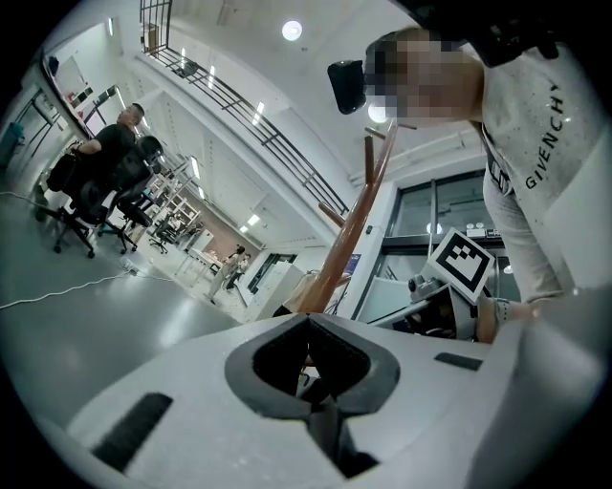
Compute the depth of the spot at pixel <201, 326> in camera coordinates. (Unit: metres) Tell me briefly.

Close to 1.74 metres.

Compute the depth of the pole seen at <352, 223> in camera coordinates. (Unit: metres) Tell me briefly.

Close to 0.24 metres.

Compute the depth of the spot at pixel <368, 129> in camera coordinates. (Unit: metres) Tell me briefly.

Close to 0.44 metres.

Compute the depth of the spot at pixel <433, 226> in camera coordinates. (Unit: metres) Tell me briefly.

Close to 2.19 metres.

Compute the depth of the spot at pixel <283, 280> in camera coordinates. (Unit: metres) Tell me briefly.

Close to 3.44 metres.

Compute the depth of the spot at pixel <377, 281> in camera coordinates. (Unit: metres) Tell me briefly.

Close to 2.60 metres.

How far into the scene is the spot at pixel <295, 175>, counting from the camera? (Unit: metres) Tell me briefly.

That's 3.42 metres.

